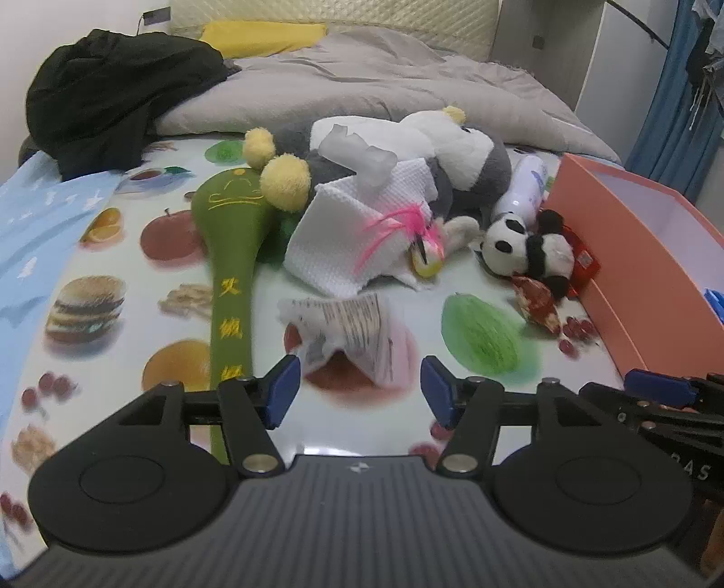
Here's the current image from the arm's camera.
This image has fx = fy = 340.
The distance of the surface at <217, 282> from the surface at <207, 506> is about 0.221 m.
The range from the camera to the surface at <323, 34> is 1.322 m.
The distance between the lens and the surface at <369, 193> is 0.273 m.
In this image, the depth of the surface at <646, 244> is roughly 0.226 m.
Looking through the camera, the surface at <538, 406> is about 0.081 m away.
